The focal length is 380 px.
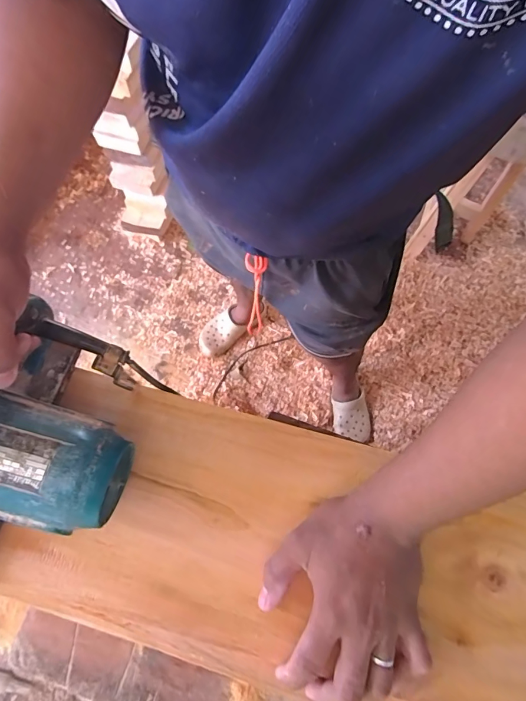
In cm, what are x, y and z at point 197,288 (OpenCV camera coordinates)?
(-23.9, -22.6, 136.4)

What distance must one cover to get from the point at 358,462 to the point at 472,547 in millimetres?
124

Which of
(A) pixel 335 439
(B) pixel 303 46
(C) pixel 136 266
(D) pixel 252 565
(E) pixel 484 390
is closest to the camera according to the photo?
(B) pixel 303 46

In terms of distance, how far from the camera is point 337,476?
37.4 cm

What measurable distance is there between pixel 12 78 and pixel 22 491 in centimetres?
29.7

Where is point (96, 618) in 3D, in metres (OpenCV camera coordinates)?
(-0.150, 0.239, 0.350)

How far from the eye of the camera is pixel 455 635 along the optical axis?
13.52 inches

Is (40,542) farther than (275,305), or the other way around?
(275,305)

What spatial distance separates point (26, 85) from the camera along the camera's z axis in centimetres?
26.6

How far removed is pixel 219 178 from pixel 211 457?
25.2 centimetres

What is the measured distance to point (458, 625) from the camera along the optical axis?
34.5 cm

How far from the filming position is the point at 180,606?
1.087ft

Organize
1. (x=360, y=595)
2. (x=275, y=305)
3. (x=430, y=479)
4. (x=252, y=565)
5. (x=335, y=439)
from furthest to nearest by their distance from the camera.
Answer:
(x=275, y=305) > (x=335, y=439) > (x=252, y=565) > (x=360, y=595) > (x=430, y=479)

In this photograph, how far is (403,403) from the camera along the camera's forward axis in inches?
47.07

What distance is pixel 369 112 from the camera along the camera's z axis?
19.7 cm

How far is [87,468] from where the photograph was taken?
0.289m

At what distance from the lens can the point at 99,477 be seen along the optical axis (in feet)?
0.950

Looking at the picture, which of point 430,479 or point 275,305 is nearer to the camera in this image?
point 430,479

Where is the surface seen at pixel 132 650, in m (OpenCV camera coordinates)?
(-0.138, 0.316, 0.416)

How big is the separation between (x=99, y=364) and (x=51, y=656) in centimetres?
32.0

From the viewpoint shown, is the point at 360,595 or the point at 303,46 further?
the point at 360,595

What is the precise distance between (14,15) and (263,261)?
0.318m

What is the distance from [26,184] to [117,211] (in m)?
1.280
